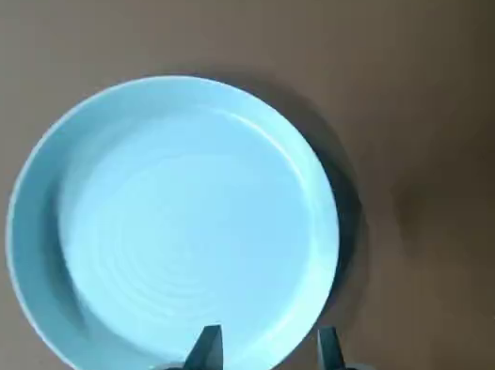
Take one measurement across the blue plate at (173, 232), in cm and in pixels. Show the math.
True size ≈ 18.8 cm
Edges: (7, 220), (339, 244)
Size in the image = √((339 − 7)² + (244 − 220)²) = 333 px
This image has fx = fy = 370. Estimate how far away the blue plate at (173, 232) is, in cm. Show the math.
Depth = focal length × true size / size in the image = 370 × 18.8 / 333 = 20.9 cm
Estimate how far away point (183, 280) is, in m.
0.225
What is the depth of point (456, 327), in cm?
23.8
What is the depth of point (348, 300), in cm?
23.3
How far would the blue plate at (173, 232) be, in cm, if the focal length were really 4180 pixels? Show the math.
Depth = focal length × true size / size in the image = 4180 × 18.8 / 333 = 236.0 cm
